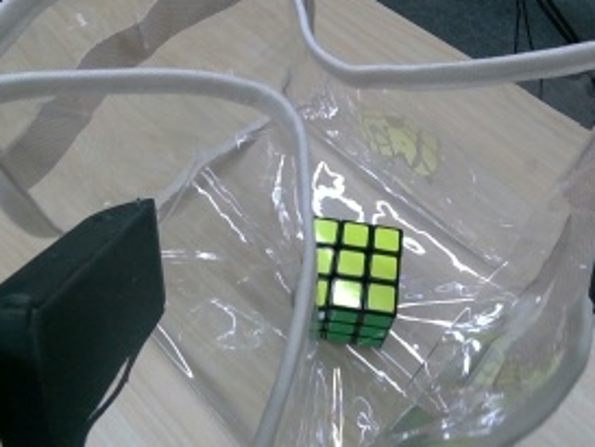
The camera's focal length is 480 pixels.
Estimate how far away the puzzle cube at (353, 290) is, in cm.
29.9
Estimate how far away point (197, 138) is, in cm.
38.6
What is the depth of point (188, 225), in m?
0.345
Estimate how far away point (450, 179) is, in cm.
36.9
